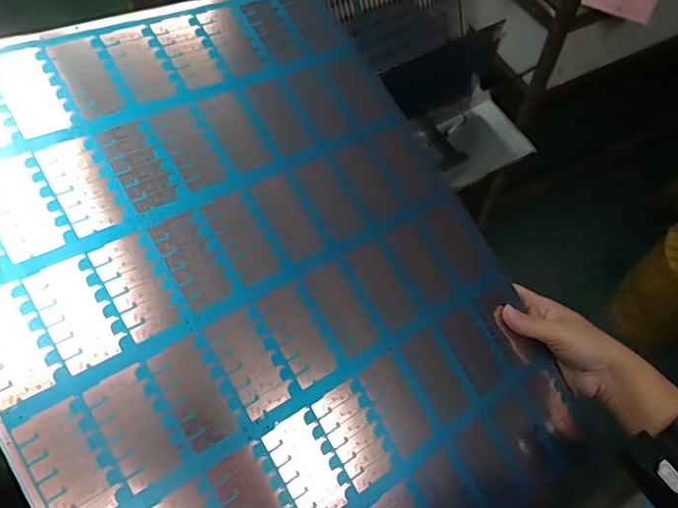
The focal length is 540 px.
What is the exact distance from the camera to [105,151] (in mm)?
1530

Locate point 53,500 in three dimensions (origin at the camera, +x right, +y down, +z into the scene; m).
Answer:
(-0.178, 0.155, 0.354)

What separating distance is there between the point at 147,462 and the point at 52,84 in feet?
4.792

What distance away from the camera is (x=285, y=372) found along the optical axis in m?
0.419

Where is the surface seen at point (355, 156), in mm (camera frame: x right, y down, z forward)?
(16, -89, 497)

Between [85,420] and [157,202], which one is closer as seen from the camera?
[85,420]

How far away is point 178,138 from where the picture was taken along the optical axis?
1653 mm

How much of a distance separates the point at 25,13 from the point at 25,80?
116.3 centimetres

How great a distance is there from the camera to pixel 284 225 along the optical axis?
1.489 ft

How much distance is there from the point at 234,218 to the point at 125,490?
8.12 inches

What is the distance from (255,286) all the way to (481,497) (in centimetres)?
24.6

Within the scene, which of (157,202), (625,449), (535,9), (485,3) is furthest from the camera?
(157,202)

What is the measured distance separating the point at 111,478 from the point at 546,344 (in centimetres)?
35.9

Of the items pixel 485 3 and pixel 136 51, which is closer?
pixel 485 3

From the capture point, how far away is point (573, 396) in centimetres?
48.6

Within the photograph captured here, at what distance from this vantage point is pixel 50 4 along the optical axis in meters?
2.355

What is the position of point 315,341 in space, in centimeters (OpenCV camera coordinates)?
(-1.8, 6.9, 43.1)

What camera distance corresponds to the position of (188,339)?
40.3 centimetres

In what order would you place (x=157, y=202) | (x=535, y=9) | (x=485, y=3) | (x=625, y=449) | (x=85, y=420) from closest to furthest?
(x=85, y=420) < (x=625, y=449) < (x=535, y=9) < (x=485, y=3) < (x=157, y=202)

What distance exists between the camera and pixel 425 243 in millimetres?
493

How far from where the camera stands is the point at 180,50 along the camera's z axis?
1.782 m

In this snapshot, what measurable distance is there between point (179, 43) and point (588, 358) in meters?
1.688

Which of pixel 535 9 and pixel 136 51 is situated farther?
pixel 136 51
